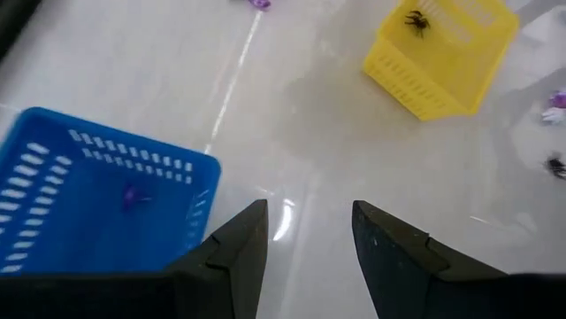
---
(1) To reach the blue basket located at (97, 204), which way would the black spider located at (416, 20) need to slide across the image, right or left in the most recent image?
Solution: Left
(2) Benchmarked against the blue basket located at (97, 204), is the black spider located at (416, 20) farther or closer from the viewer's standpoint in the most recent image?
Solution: Farther
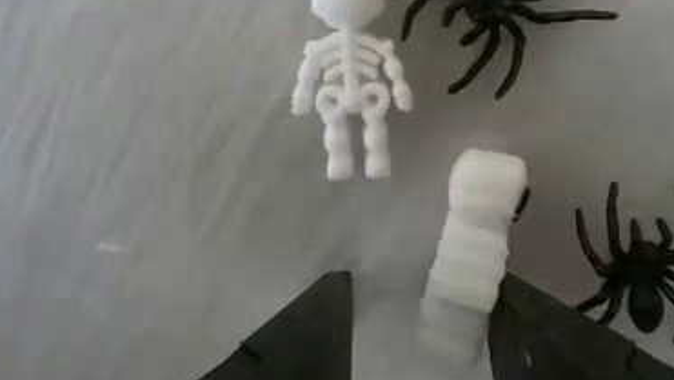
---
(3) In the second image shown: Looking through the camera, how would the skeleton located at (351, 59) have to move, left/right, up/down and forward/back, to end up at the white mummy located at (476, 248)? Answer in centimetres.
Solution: Right by 2.0 cm, then down by 2.9 cm, then forward by 0.6 cm
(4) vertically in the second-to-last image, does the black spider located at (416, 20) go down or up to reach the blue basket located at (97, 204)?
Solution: Down
